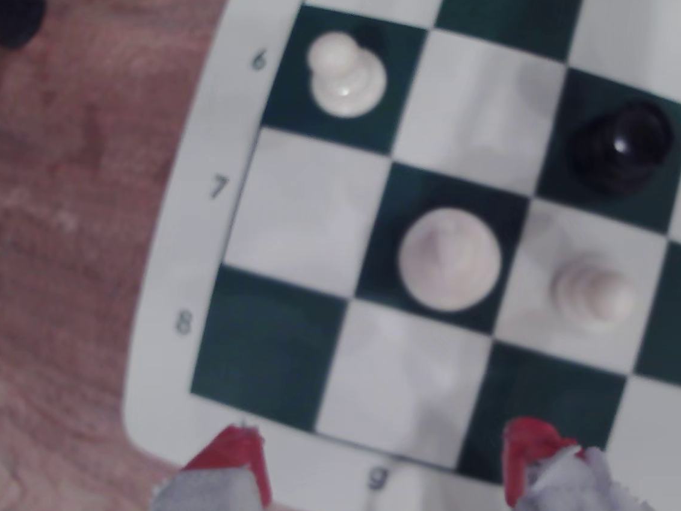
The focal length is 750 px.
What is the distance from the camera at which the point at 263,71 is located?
0.191m

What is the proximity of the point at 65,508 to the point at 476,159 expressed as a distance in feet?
0.529

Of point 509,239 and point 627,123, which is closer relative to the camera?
point 627,123

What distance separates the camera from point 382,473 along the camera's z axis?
7.41 inches

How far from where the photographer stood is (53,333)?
20.2 cm

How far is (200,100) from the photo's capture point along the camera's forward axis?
7.64 inches

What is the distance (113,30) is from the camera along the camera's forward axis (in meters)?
0.198

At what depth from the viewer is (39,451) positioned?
20.5 centimetres

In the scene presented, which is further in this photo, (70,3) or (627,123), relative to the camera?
(70,3)

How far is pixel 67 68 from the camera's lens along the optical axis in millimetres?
200

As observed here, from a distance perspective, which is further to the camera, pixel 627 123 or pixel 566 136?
pixel 566 136

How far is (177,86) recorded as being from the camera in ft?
0.640

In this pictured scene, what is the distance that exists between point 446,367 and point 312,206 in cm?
5.3

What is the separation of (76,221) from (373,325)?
3.59 inches

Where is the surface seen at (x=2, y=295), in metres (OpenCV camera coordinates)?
(-0.107, 0.011, 0.205)

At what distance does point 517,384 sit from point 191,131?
10.9 cm

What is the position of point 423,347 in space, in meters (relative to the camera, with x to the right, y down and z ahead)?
(0.021, 0.023, 0.186)

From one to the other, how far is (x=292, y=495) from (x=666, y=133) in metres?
0.132

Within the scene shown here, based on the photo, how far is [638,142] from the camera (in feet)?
0.473

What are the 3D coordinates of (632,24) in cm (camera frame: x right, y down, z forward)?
(7.5, -6.3, 17.6)

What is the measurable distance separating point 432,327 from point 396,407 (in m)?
0.023
